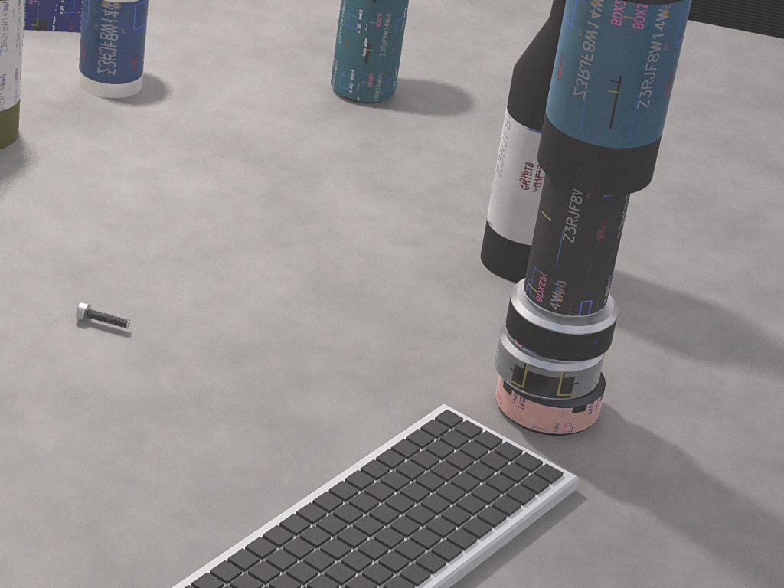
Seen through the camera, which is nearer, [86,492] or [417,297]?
[86,492]

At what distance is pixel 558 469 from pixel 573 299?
0.428 ft

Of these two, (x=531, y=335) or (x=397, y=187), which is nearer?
(x=531, y=335)

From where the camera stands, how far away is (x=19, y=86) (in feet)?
6.681

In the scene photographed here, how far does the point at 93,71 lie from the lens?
84.41 inches

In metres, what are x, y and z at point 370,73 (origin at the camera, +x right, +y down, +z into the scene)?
(-0.021, -0.214, 2.189)

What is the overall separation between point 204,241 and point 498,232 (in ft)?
0.840

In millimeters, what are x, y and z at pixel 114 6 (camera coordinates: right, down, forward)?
(-260, -269, 2103)

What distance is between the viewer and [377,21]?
84.98 inches

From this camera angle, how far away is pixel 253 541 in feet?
5.231

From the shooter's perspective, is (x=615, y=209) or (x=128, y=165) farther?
(x=128, y=165)

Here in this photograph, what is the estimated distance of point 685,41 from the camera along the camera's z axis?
243.0 centimetres

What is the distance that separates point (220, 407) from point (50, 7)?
64.9cm

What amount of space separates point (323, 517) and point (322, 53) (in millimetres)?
776

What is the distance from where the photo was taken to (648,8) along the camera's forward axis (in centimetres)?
157.0

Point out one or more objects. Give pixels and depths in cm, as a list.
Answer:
- can (573, 249): 169.5 cm

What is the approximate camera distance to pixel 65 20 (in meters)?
2.252

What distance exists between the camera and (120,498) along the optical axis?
1.643 m
